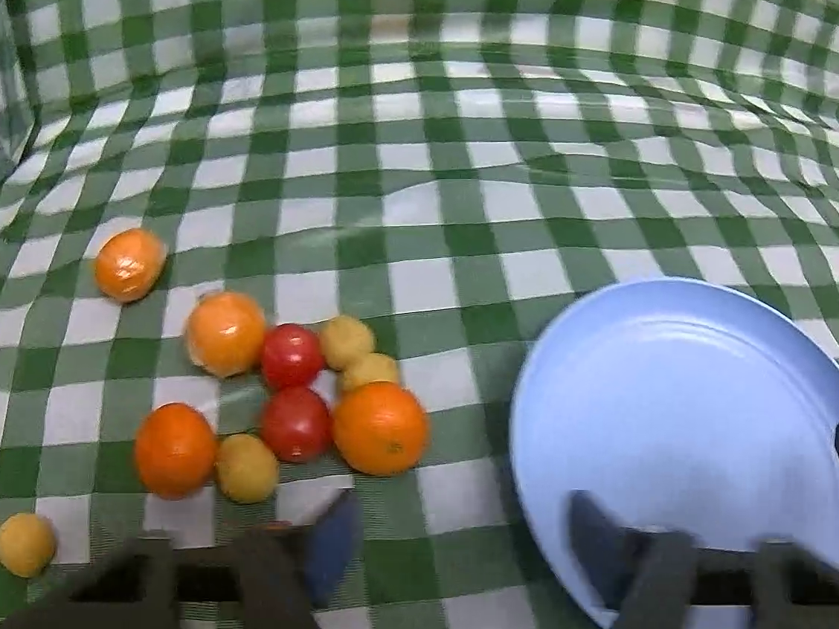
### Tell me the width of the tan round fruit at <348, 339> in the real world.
Roughly 0.023m.

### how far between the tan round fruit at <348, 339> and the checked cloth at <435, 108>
I get 0.214m.

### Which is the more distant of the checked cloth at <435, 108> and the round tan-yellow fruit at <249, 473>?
That's the checked cloth.

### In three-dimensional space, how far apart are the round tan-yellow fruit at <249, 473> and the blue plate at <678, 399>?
I get 0.194m.

